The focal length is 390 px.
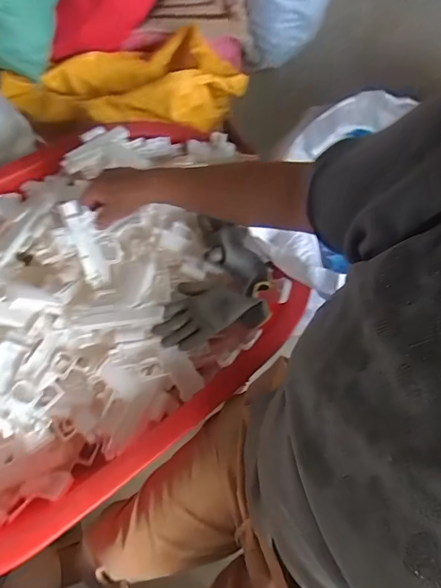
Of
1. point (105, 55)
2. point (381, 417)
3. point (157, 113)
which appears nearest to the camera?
point (381, 417)

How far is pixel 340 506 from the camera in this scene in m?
0.262

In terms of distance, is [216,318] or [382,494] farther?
[216,318]

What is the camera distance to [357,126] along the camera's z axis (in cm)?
68.4

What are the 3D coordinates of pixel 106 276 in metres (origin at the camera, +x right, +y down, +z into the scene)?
(-0.186, -0.028, 0.625)

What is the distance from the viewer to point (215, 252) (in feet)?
2.121

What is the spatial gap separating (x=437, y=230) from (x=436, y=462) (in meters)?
0.135

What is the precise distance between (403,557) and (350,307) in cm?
16.4

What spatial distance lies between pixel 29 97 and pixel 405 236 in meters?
0.902

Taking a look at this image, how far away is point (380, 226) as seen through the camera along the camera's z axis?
28.9 centimetres

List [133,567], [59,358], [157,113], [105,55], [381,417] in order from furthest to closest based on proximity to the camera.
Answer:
1. [105,55]
2. [157,113]
3. [59,358]
4. [133,567]
5. [381,417]

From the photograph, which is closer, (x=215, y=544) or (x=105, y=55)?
(x=215, y=544)

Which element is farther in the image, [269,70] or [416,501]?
[269,70]

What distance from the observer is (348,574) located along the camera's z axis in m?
0.246

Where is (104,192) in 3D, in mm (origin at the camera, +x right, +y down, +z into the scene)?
(-157, -136, 526)

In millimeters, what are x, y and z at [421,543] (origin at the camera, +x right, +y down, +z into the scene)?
(113, 140, 216)

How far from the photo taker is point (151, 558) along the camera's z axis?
0.513 metres

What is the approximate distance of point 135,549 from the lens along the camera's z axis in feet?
1.675

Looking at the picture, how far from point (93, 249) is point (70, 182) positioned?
214mm

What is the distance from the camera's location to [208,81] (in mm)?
797

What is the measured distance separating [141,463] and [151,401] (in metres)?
0.114

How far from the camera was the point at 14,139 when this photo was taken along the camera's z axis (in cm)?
79.4

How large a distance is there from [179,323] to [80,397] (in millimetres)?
206
